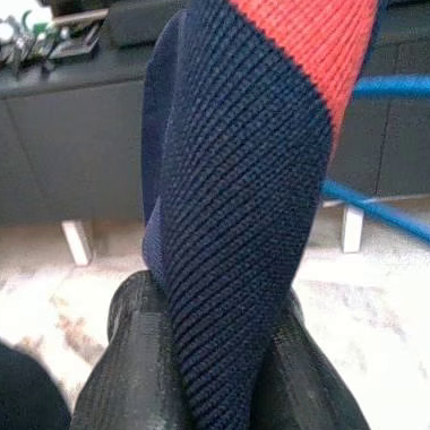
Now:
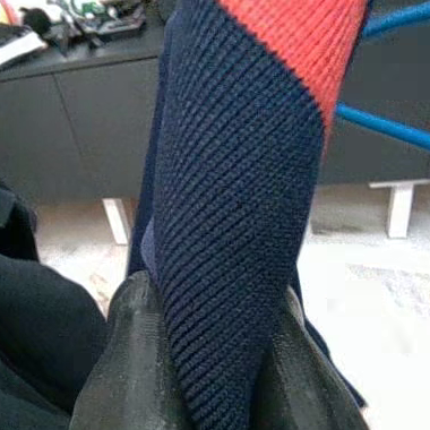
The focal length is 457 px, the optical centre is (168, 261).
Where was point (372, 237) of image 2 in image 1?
[328, 252]
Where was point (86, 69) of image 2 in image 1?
[40, 94]
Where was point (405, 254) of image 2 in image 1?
[359, 268]
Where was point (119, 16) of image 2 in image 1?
[71, 38]
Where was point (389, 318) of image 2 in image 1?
[347, 333]
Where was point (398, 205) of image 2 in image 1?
[351, 220]
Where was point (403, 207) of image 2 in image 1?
[355, 222]
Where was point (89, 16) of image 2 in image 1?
[41, 37]
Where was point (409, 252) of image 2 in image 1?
[362, 266]
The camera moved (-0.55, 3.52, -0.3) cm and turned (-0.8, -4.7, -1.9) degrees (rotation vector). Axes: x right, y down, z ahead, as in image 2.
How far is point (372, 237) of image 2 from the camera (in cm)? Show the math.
Same point in image 1: (328, 252)
Lens distortion: small
Corrected for the turn = (328, 252) rotated by (0.8, 4.7, 1.9) degrees = (372, 251)
Shift in y = 251 - 237 = 14 px
Pixels from centre = 251 - 261 = -10 px
Depth = (focal length * move down - pixels from centre * move ahead) / shift = (457 * 3.52 - (-10) * (-0.3)) / 14 = (1608.64 - 3) / 14 = 1605.64 / 14 = 114.7 cm
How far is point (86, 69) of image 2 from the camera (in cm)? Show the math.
Same point in image 1: (40, 94)
Lens distortion: small
Corrected for the turn = (40, 94) rotated by (0.8, 4.7, 1.9) degrees = (85, 86)
Shift in y = 86 - 69 = 17 px
Pixels from centre = 86 - 261 = -175 px
Depth = (focal length * move down - pixels from centre * move ahead) / shift = (457 * 3.52 - (-175) * (-0.3)) / 17 = (1608.64 - 52.5) / 17 = 1556.14 / 17 = 91.5 cm
